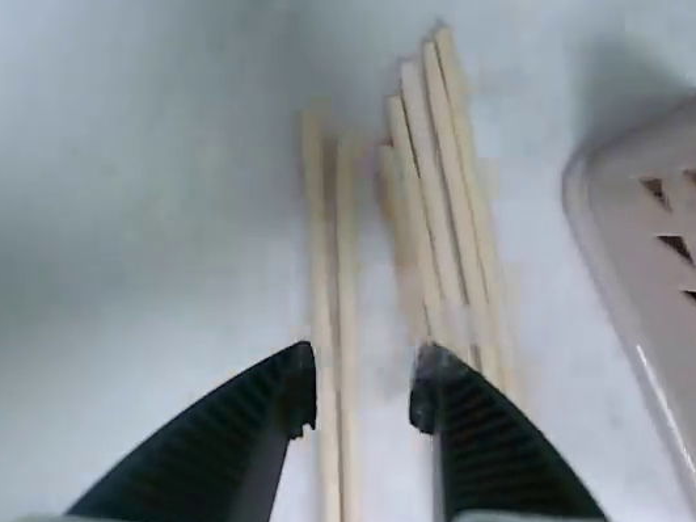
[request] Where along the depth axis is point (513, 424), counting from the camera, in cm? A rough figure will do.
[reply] About 11 centimetres.
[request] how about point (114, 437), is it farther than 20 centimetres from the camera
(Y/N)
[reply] N.
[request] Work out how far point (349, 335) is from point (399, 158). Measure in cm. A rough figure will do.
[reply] It comes to 5 centimetres.
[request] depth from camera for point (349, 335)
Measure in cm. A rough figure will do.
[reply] Point (349, 335) sits about 17 centimetres away.
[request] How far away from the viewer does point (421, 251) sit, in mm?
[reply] The camera is 173 millimetres from point (421, 251).
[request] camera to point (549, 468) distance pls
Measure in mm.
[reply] Estimated at 94 millimetres.
